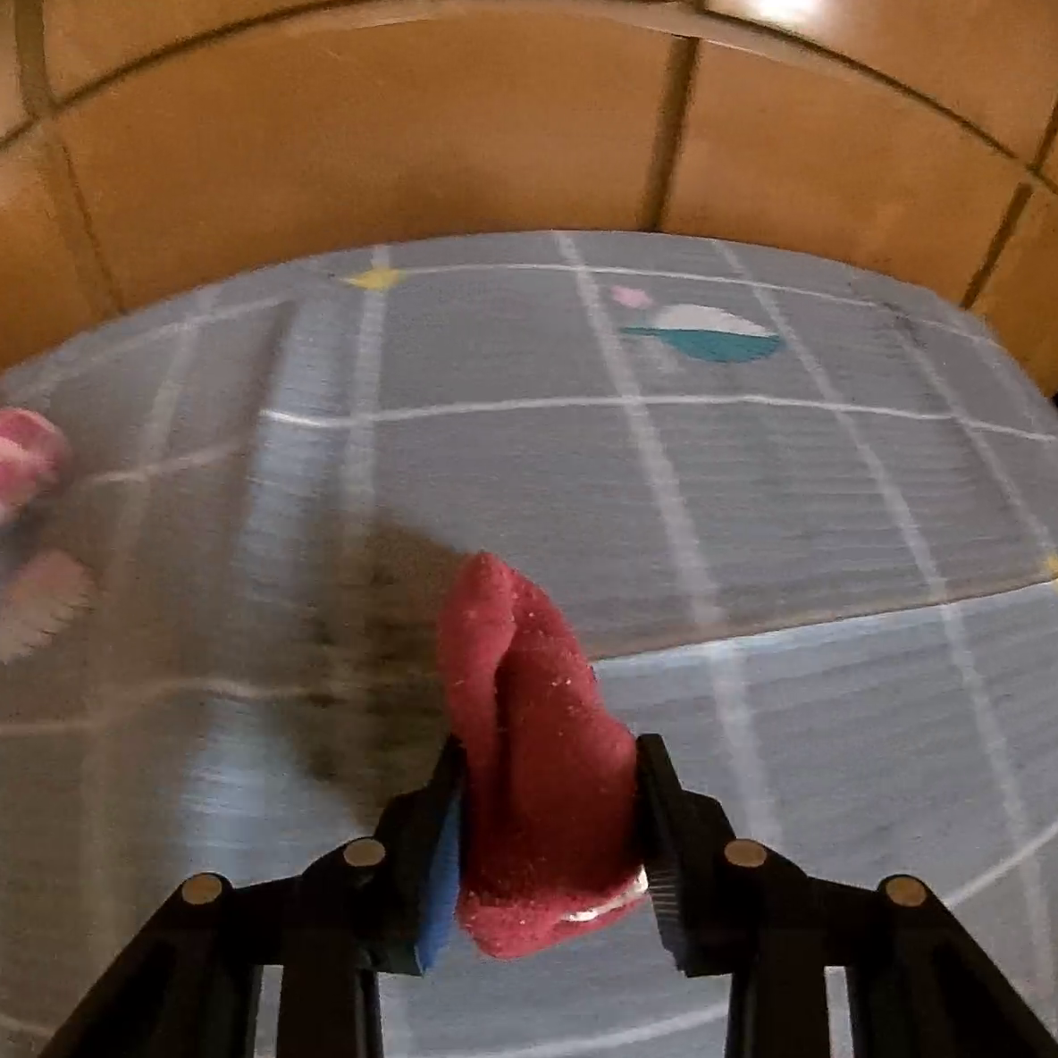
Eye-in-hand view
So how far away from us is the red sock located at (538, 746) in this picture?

0.105 m.

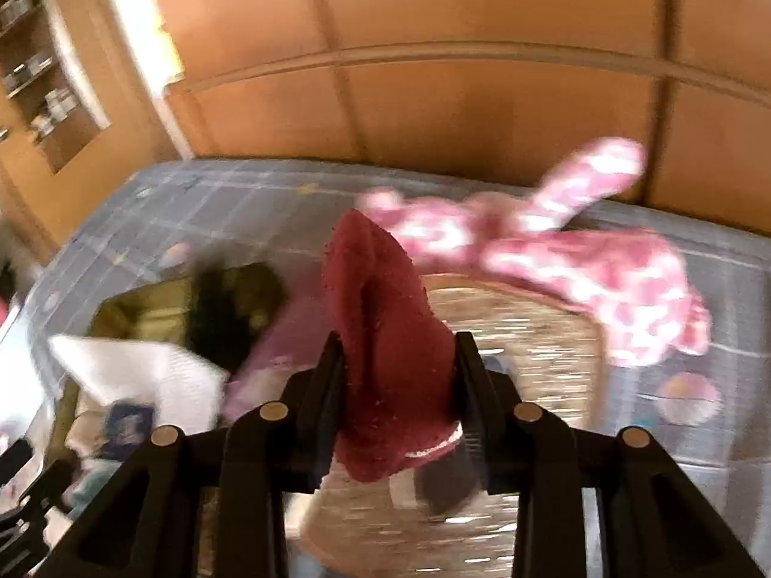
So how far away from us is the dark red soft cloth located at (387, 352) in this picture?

0.102 m.

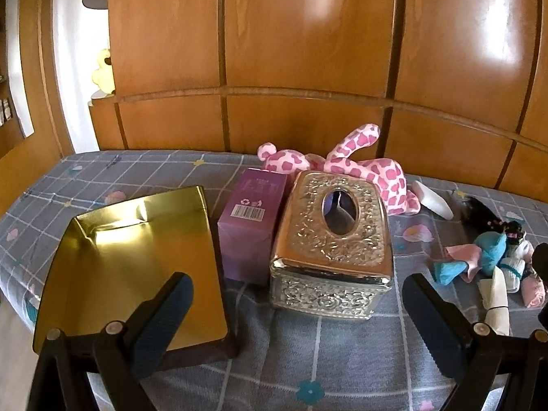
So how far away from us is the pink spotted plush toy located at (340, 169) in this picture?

0.355 m.

